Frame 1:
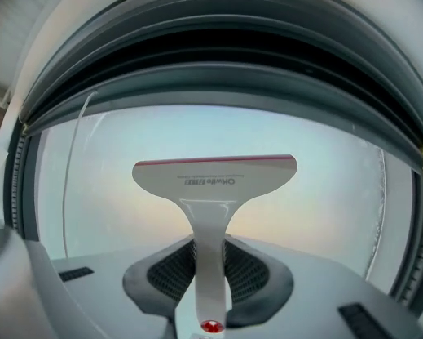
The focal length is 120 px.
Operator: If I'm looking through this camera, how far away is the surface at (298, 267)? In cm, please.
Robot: Approximately 10.4 cm.
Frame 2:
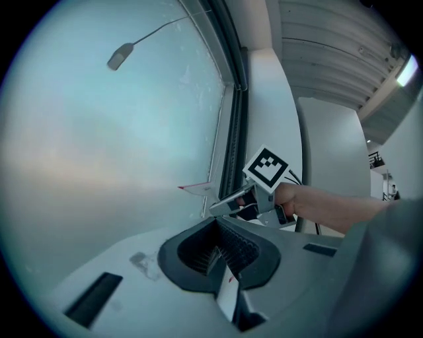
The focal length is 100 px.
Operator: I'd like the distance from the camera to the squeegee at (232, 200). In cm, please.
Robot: 18.6 cm from the camera.
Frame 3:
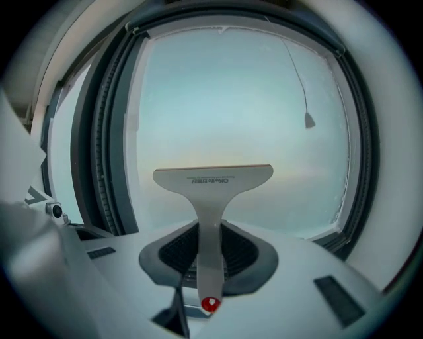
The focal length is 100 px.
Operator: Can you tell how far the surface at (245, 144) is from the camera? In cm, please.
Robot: Maybe 21.0 cm.
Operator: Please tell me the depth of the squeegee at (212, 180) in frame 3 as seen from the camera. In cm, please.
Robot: Depth: 9.8 cm.
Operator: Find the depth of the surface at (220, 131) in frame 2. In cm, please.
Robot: I'd estimate 39.3 cm.
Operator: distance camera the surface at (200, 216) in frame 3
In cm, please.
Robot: Around 9.7 cm.
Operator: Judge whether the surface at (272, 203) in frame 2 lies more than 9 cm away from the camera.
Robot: Yes
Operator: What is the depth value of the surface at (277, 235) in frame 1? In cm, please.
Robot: Close to 10.2 cm.
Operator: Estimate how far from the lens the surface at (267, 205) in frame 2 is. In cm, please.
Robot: Approximately 15.3 cm.
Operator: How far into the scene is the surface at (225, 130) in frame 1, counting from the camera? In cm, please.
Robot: The camera is 12.7 cm from the surface at (225, 130) in frame 1.
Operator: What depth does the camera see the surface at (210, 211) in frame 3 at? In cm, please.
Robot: Maybe 9.6 cm.
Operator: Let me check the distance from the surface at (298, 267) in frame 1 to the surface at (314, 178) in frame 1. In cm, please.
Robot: My estimate is 10.7 cm.
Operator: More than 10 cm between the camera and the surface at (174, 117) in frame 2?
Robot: Yes
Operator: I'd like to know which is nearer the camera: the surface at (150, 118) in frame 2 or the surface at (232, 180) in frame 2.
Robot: The surface at (150, 118) in frame 2, by the look of it.
